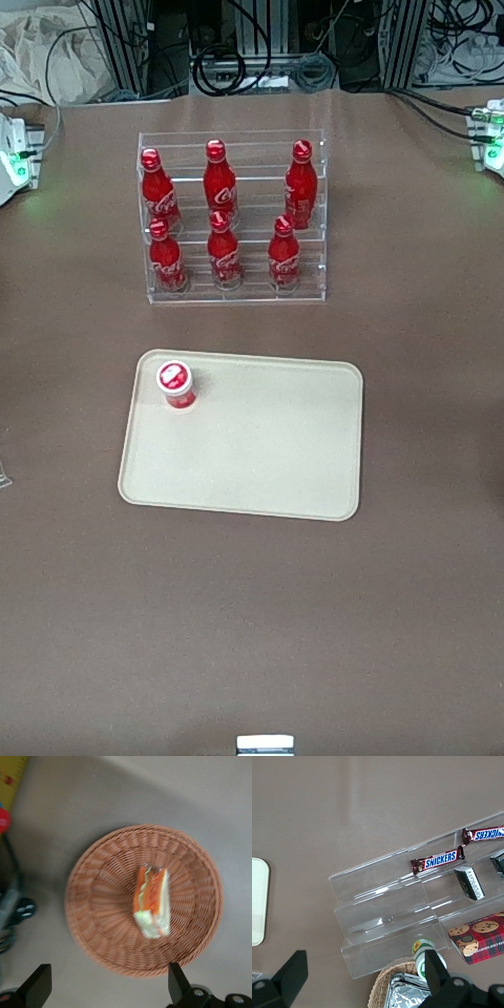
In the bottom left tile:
Prompt: The sandwich at (x=152, y=903) — depth?
Response: 30.2cm, roughly.

Prompt: What's the camera's distance to the basket at (x=100, y=913)?
Response: 41.7cm from the camera.

Prompt: distance from the sandwich at (x=152, y=903) to the basket at (x=100, y=913)?
Response: I'd say 14.9cm.

Prompt: how far away is the spot at (x=137, y=889) from the camera in this shot
Response: 34.1cm from the camera.

Prompt: what is distance of the spot at (x=207, y=804) to the camera
Response: 39.6cm, roughly.

